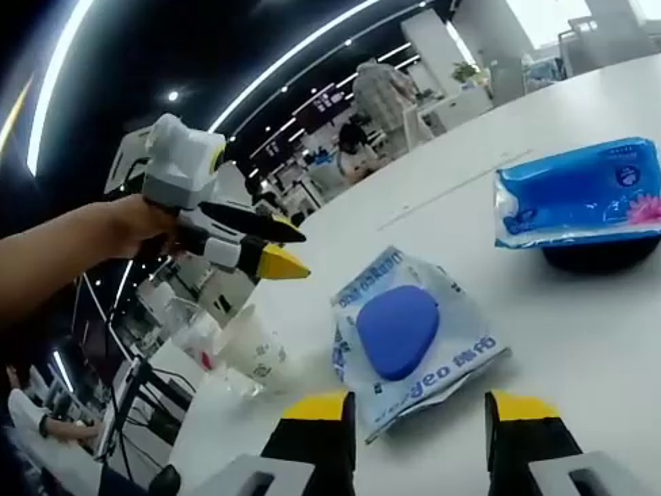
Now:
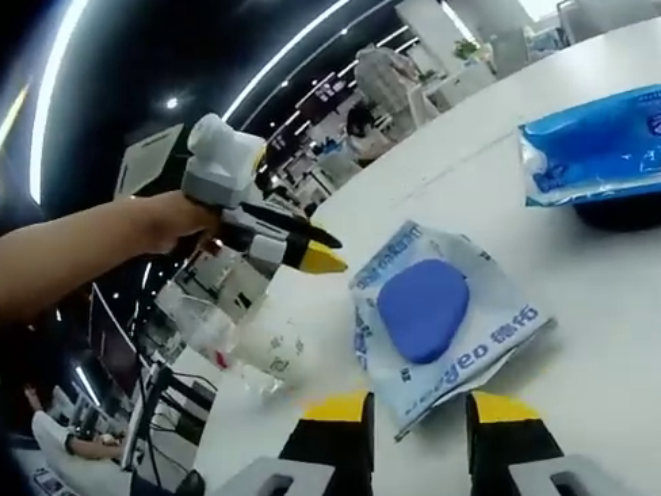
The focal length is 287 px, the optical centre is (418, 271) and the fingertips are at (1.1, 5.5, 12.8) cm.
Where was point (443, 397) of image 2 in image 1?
[408, 409]
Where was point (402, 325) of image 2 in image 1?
[377, 344]
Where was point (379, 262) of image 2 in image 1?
[361, 283]
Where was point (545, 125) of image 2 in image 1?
[520, 171]
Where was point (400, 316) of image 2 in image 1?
[376, 335]
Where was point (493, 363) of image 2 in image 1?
[453, 383]
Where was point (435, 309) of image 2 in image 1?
[408, 331]
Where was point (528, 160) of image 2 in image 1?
[501, 204]
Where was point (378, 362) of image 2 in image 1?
[354, 375]
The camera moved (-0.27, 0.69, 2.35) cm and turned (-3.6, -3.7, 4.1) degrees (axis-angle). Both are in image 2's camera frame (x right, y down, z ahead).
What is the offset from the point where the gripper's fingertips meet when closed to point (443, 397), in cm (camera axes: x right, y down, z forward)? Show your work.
Same point in image 1: (408, 409)
Lens distortion: too large to triangulate
Depth ≈ 13.2 cm
Right of the camera ≈ 1.2 cm
Down from the camera ≈ 6.2 cm
From the fingertips = (right, down, depth) - fingertips = (1.2, 6.2, 13.2) - (1.1, 5.5, 12.8) = (0.1, 0.7, 0.4) cm
Would closing now pinch that exact spot? yes
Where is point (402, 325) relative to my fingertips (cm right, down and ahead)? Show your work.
Same point in image 1: (377, 344)
Lens distortion: small
Without the rotation = (377, 344) rotated by (3.6, 3.7, -4.1) degrees = (401, 327)
Parallax in y = 327 - 325 = 2 px, too small to triangulate
Depth ≈ 21.0 cm
Right of the camera ≈ -1.1 cm
Down from the camera ≈ 4.1 cm
From the fingertips = (right, down, depth) - fingertips = (-1.1, 4.1, 21.0) - (1.1, 5.5, 12.8) = (-2.2, -1.4, 8.2) cm
Would closing now pinch that exact spot? no
